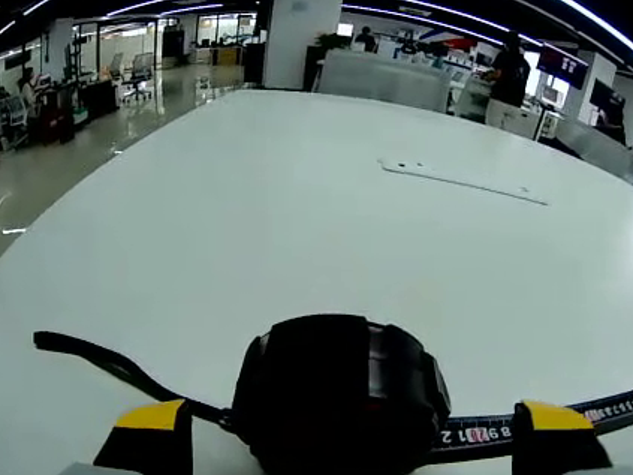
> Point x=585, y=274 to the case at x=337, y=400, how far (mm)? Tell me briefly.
Point x=585, y=274 and the case at x=337, y=400 are 365 mm apart.
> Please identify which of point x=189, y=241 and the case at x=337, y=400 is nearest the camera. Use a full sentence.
Of the case at x=337, y=400 and point x=189, y=241, the one nearer the lens is the case at x=337, y=400.
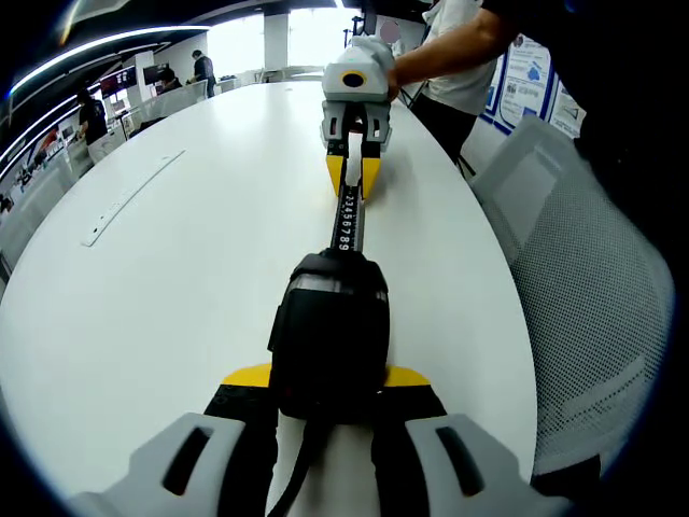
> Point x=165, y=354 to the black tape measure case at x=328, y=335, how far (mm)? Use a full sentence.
Point x=165, y=354 and the black tape measure case at x=328, y=335 are 149 mm apart.
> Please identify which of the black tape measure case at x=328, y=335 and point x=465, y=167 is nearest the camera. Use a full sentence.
Of point x=465, y=167 and the black tape measure case at x=328, y=335, the one nearer the lens is the black tape measure case at x=328, y=335.
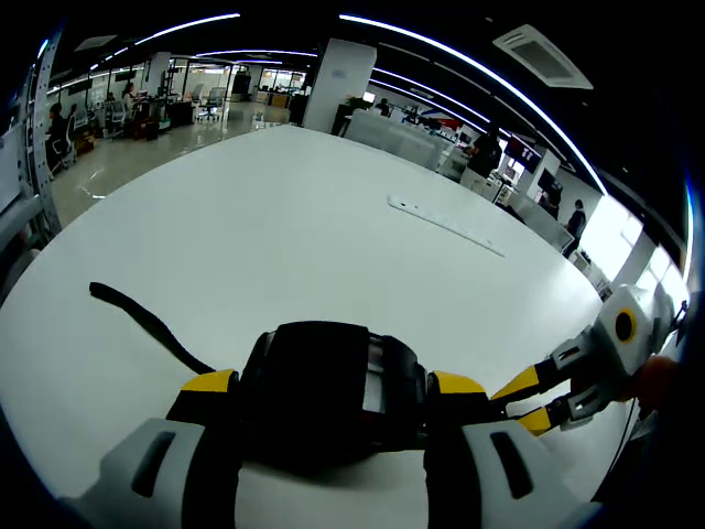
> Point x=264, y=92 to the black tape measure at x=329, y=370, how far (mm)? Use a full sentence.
Point x=264, y=92 and the black tape measure at x=329, y=370 are 6724 mm apart.
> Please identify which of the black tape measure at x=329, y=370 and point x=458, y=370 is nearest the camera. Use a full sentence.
Of point x=458, y=370 and the black tape measure at x=329, y=370, the one nearer the lens is the black tape measure at x=329, y=370.
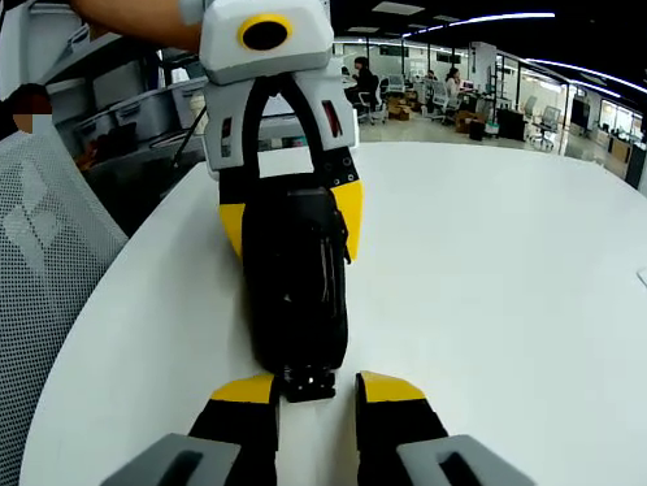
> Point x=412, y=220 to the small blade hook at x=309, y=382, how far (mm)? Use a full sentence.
Point x=412, y=220 and the small blade hook at x=309, y=382 are 191 mm apart.
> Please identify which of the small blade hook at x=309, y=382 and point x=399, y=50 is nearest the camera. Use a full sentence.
Of point x=399, y=50 and the small blade hook at x=309, y=382, the one nearer the lens is the small blade hook at x=309, y=382.
